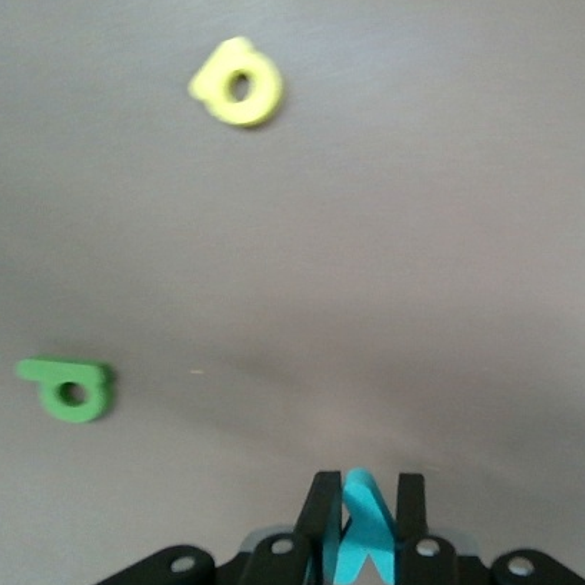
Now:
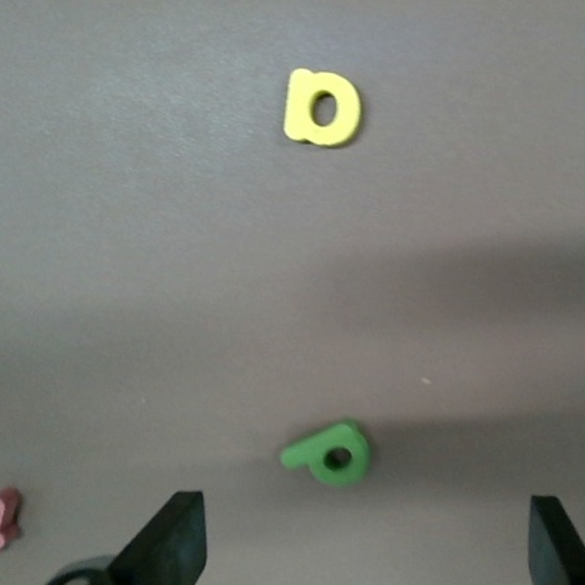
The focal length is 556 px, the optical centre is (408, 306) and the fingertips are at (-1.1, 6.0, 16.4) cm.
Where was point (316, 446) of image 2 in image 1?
[57, 372]
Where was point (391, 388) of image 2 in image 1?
[160, 359]
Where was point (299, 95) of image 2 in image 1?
[220, 65]
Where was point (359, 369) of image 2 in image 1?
[141, 328]
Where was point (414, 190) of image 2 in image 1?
[279, 204]
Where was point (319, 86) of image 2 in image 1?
[246, 66]
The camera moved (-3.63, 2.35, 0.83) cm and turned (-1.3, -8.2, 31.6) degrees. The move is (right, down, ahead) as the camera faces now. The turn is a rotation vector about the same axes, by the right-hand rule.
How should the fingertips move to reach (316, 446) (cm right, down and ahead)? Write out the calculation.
Same point in image 1: (57, 372)
Lens distortion: small
Corrected for the turn = (57, 372) rotated by (1.3, 8.2, -31.6) degrees = (232, 497)
Shift in x = 232 − 316 = -84 px
Pixels from centre = 232 − 408 = -176 px
Depth = (focal length × move right − pixels from centre × move ahead) ÷ shift = (556 × (-3.63) − (-176) × 0.83) ÷ (-84) = (-2018.28 − (-146.08)) ÷ (-84) = -1872.2 ÷ (-84) = 22.3 cm
Right of the camera = (x − centre x) × depth ÷ focal length = (316 − 408) × 22.3 ÷ 556 = -3.7 cm
Down from the camera = (y − centre y) × depth ÷ focal length = (446 − 306) × 22.3 ÷ 556 = 5.6 cm
From the fingertips = (right, down, depth) − fingertips = (-3.7, 5.6, 22.3) − (-1.1, 6.0, 16.4) = (-2.6, -0.4, 5.9) cm
Between the fingers? no
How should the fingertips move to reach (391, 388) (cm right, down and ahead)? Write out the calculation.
Same point in image 1: (160, 359)
Lens distortion: small
Corrected for the turn = (160, 359) rotated by (1.3, 8.2, -31.6) degrees = (304, 440)
Shift in x = 304 − 391 = -87 px
Pixels from centre = 304 − 408 = -104 px
Depth = (focal length × move right − pixels from centre × move ahead) ÷ shift = (556 × (-3.63) − (-104) × 0.83) ÷ (-87) = (-2018.28 − (-86.32)) ÷ (-87) = -1931.96 ÷ (-87) = 22.2 cm
Right of the camera = (x − centre x) × depth ÷ focal length = (391 − 408) × 22.2 ÷ 556 = -0.7 cm
Down from the camera = (y − centre y) × depth ÷ focal length = (388 − 306) × 22.2 ÷ 556 = 3.3 cm
From the fingertips = (right, down, depth) − fingertips = (-0.7, 3.3, 22.2) − (-1.1, 6.0, 16.4) = (0.4, -2.7, 5.8) cm
Between the fingers? no
